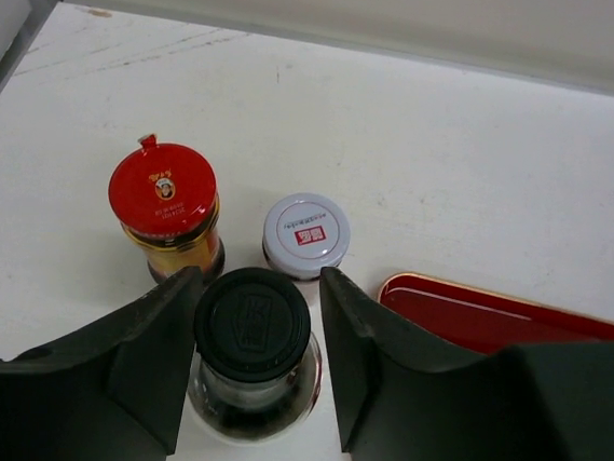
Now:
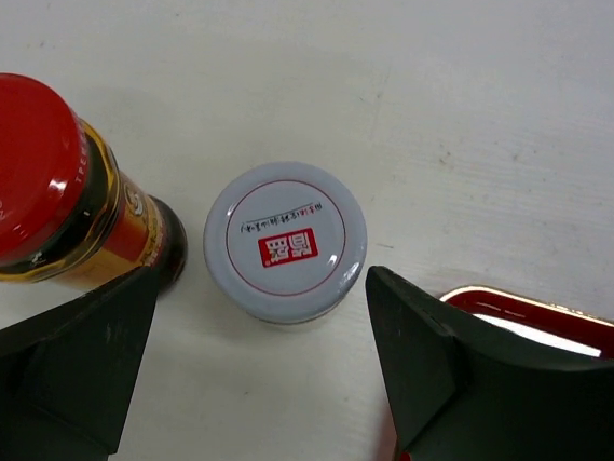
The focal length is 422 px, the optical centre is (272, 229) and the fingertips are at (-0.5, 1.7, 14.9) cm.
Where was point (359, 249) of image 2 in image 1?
[346, 239]
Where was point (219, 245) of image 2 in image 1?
[273, 233]
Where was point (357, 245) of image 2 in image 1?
[345, 236]
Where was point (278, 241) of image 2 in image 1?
[305, 232]
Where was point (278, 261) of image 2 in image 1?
[305, 242]
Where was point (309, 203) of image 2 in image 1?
[319, 213]
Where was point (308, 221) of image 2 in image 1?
[319, 222]
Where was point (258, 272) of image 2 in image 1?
[295, 247]
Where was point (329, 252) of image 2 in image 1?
[331, 238]
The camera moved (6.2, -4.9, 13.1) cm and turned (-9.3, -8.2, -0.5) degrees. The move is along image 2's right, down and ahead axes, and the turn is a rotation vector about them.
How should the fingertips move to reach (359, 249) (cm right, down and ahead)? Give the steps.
Same point in image 1: (346, 239)
Lens distortion: small
With the camera's turn undone = (346, 239) rotated by (9.3, 8.2, 0.5) degrees = (412, 170)
Parallax in y = 170 - 249 = -79 px
Pixels from centre = 170 - 229 = -59 px
Depth = (focal length * move down - pixels from centre * move ahead) / parallax = (422 * (-4.9) - (-59) * 13.1) / (-79) = (-2067.8 - (-772.9)) / (-79) = -1294.9 / (-79) = 16.4 cm
Right of the camera = (x - centre x) * depth / focal length = (359 - 272) * 16.4 / 422 = 3.4 cm
Down from the camera = (y - centre y) * depth / focal length = (249 - 229) * 16.4 / 422 = 0.8 cm
Offset = (right, down, depth) - fingertips = (3.4, 0.8, 16.4) - (-0.5, 1.7, 14.9) = (3.9, -0.9, 1.5) cm
Between the fingers? no
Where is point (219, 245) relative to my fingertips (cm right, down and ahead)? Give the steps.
Same point in image 1: (273, 233)
Lens distortion: small
With the camera's turn undone = (273, 233) rotated by (9.3, 8.2, 0.5) degrees = (335, 164)
Parallax in x = 335 - 219 = 116 px
Pixels from centre = 335 - 272 = 63 px
Depth = (focal length * move right - pixels from centre * move ahead) / parallax = (422 * 6.2 - 63 * 13.1) / 116 = (2616.4 - 825.3) / 116 = 1791.1 / 116 = 15.4 cm
Right of the camera = (x - centre x) * depth / focal length = (219 - 272) * 15.4 / 422 = -1.9 cm
Down from the camera = (y - centre y) * depth / focal length = (245 - 229) * 15.4 / 422 = 0.6 cm
Offset = (right, down, depth) - fingertips = (-1.9, 0.6, 15.4) - (-0.5, 1.7, 14.9) = (-1.4, -1.1, 0.5) cm
Between the fingers? maybe
